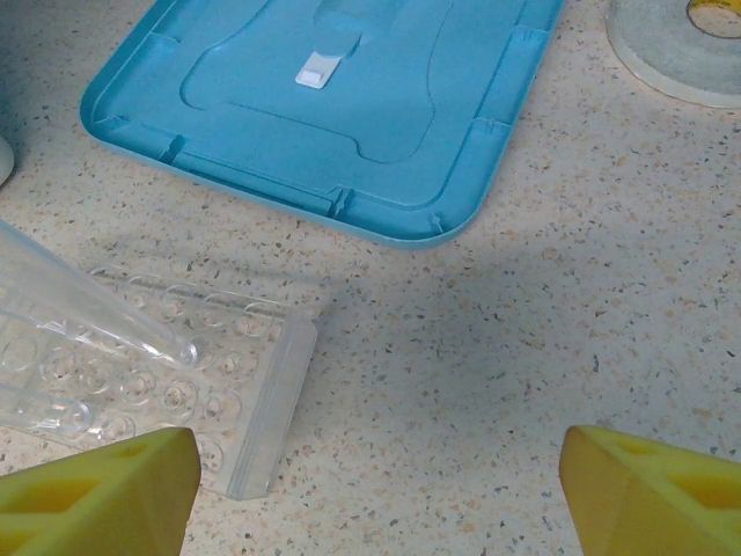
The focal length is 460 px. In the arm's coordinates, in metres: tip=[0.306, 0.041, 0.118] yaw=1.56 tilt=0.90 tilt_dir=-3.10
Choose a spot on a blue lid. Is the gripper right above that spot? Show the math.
Blue lid: pixel (361, 116)
Where the gripper would land: (396, 472)
Gap right in the image ≈ -0.014 m
Gap up in the image ≈ 0.187 m
Image right, in the arm's axes = (cos(yaw), sin(yaw)) = (cos(1.56), sin(1.56)) = (0.011, 1.000)
Image up, in the arm's axes = (-sin(yaw), cos(yaw)) = (-1.000, 0.011)
Move = gap right × image right + gap up × image up = -0.014 × (0.011, 1.000) + 0.187 × (-1.000, 0.011) = (-0.187, -0.012) m
Target = tip + move = (0.306, 0.041) + (-0.187, -0.012) = (0.119, 0.029) m
Length of the move = √((-0.187)² + (-0.012)²) = 0.187 m
Lined up (within 0.02 m)? 0.187 ≥ 0.02, so no
